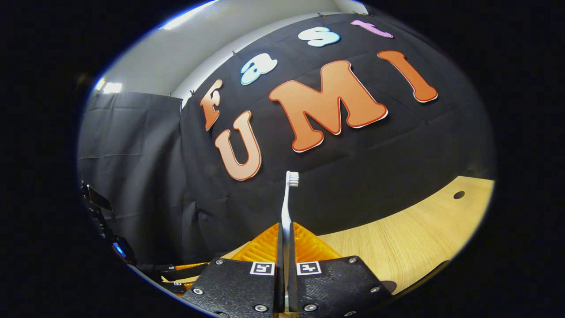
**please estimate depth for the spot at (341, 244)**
0.406 m

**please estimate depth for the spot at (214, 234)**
0.734 m

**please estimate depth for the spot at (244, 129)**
0.646 m

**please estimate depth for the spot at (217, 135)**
0.780 m

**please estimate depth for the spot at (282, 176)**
0.570 m

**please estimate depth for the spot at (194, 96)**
0.983 m

